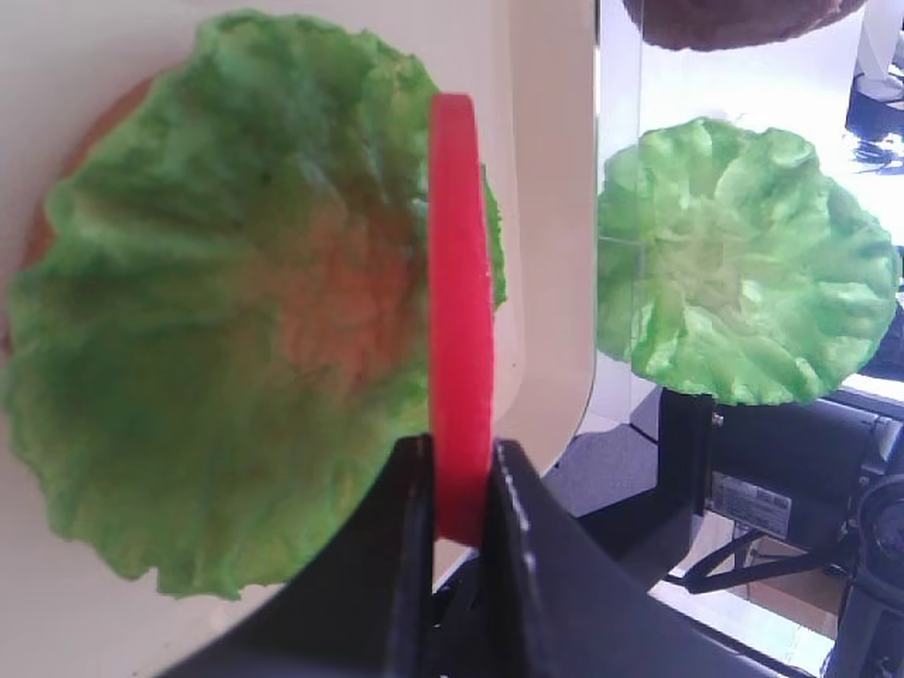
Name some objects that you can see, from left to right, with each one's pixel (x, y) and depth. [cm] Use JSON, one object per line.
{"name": "brown toy bun", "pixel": [41, 235], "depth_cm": 11.5}
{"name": "green toy lettuce", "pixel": [219, 339], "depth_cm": 12.8}
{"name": "beige tray", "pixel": [527, 68], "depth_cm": 20.7}
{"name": "green toy lettuce", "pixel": [732, 269], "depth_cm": 25.9}

